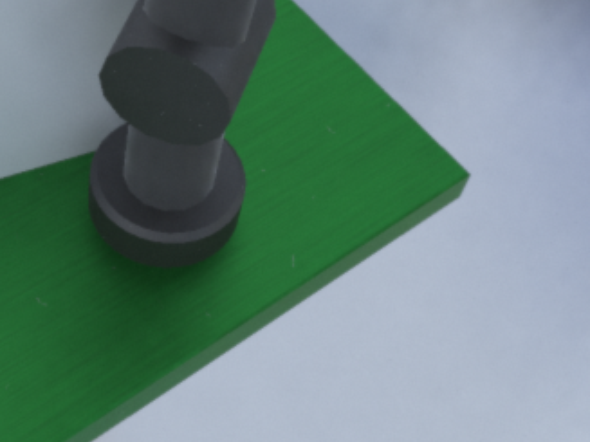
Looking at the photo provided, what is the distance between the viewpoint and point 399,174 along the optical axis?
82.3cm

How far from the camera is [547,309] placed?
1.76 m

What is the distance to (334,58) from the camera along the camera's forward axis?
0.87 meters

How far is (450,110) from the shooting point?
1932 millimetres

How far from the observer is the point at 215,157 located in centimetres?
71.7
